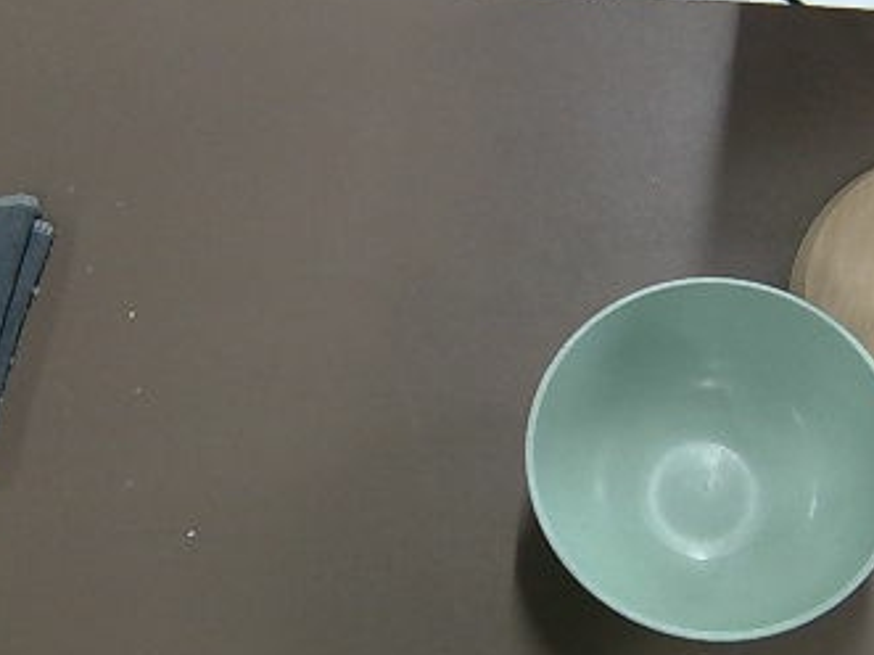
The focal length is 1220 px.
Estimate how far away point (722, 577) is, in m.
0.459
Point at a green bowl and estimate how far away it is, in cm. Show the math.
Position in the image: (714, 439)
Edges: (716, 278), (716, 640)
Apparent size = 640 − 278 = 362 px
Real size ≈ 13.3 cm
Distance from the camera = focal length × real size / apparent size = 1220 × 13.3 / 362 = 44.8 cm
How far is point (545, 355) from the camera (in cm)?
50.8
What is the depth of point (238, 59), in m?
0.563
